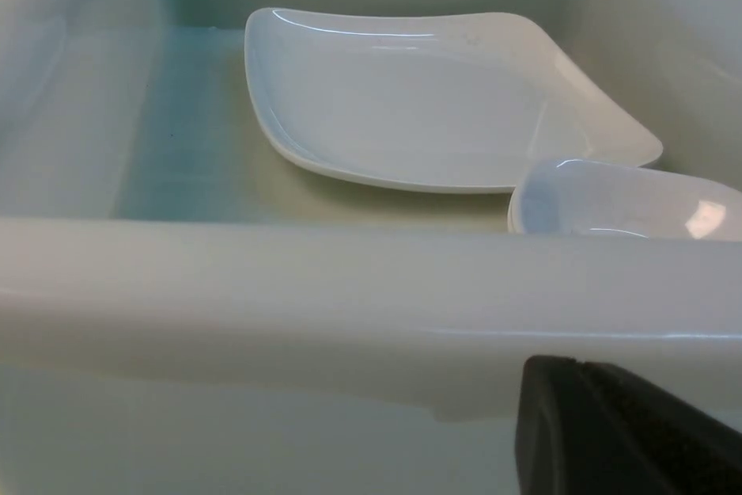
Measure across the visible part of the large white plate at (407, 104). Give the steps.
Actual span: about 24.8 cm
Edges: (251, 98), (618, 105)
Span in the image = sqrt((618 - 251)^2 + (105 - 98)^2) = 367 px
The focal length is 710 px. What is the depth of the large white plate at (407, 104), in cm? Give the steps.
Depth = focal length * actual span / span in the image = 710 * 24.8 / 367 = 48.0 cm
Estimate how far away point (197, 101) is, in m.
0.472
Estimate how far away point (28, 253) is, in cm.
13.2
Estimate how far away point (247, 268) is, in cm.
13.2
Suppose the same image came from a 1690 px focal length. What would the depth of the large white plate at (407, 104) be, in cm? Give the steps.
Depth = focal length * actual span / span in the image = 1690 * 24.8 / 367 = 114.2 cm
